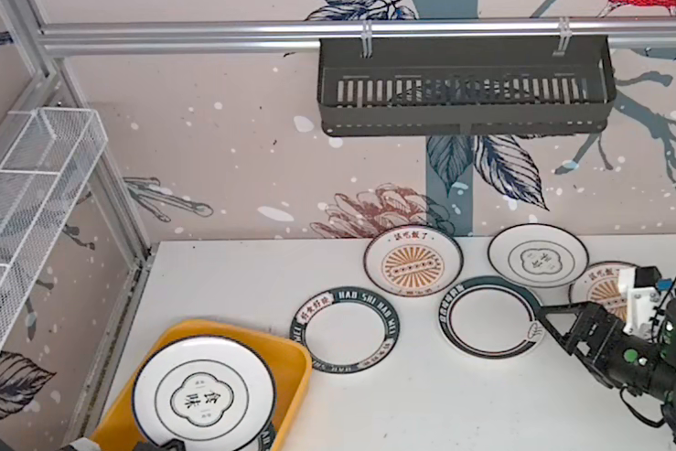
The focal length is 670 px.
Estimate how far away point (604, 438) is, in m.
0.96
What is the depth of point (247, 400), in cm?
89.0
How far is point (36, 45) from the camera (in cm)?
93.3
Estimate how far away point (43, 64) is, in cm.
95.4
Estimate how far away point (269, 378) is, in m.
0.91
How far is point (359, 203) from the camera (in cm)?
121.3
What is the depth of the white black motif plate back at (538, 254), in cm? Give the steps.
Physical size ≈ 19.4 cm
Opposite edges: (484, 254), (593, 254)
Size in the image = 593 - 484 = 109 px
Depth = focal length * physical size / size in the image = 670 * 19.4 / 109 = 119.2 cm
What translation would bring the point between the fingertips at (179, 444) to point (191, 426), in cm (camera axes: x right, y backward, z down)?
0.8, -2.1, -1.8
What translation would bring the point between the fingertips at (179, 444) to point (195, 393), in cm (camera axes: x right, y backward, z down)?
0.5, -4.2, -5.7
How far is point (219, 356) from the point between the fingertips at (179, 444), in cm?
13.5
